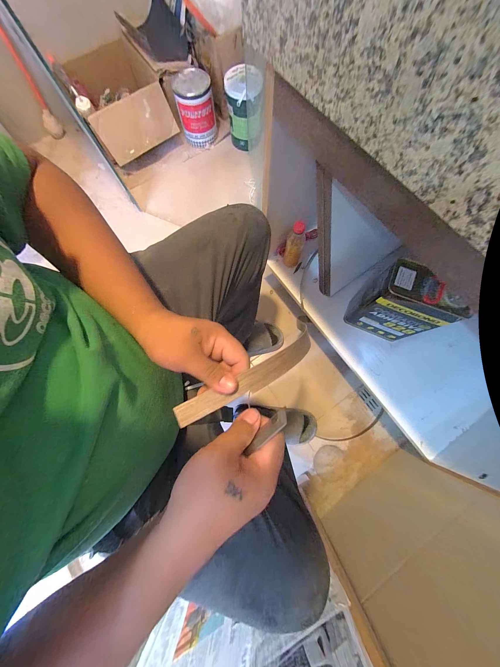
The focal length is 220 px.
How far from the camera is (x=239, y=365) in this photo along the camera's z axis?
23.9cm

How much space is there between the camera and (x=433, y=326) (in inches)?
19.70

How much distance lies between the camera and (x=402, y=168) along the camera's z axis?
0.212 metres

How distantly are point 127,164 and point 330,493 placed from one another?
1557 mm

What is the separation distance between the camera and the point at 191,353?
0.702 feet

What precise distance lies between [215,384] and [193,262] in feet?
0.792

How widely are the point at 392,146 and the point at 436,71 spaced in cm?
5.2

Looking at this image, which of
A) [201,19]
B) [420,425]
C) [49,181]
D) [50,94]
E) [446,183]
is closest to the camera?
[446,183]

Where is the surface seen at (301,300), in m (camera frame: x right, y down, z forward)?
(0.162, -0.104, 0.700)

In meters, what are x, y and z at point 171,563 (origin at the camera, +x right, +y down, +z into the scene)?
(-0.056, 0.166, 0.159)

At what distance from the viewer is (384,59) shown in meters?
0.176

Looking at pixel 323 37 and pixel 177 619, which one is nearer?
pixel 323 37

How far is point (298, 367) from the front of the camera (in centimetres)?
82.8

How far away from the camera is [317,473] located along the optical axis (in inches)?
28.87

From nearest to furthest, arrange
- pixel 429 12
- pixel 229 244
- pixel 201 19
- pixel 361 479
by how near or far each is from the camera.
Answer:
pixel 429 12
pixel 229 244
pixel 361 479
pixel 201 19

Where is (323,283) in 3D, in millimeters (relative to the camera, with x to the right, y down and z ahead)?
(221, -152, 671)

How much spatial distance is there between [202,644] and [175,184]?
148.2cm

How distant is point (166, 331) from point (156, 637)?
68.1 centimetres

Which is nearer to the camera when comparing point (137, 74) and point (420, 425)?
point (420, 425)

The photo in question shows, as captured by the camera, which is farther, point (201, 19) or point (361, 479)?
point (201, 19)

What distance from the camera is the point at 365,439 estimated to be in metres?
0.756

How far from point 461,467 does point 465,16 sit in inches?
30.92

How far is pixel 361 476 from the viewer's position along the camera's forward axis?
28.07 inches
